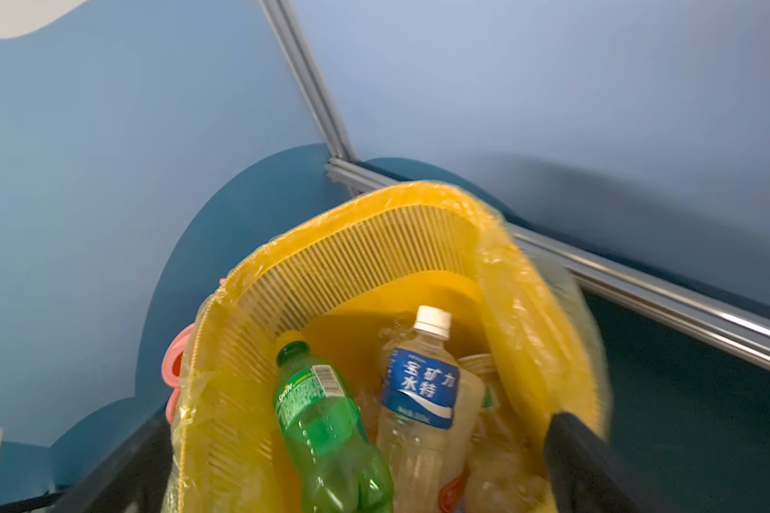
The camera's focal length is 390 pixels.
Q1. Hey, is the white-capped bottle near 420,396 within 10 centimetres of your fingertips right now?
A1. No.

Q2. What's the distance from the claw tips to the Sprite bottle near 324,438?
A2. 20.5 centimetres.

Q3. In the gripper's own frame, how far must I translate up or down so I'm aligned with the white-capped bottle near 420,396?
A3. Down: 18.7 centimetres.

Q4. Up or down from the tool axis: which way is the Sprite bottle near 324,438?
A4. Down.

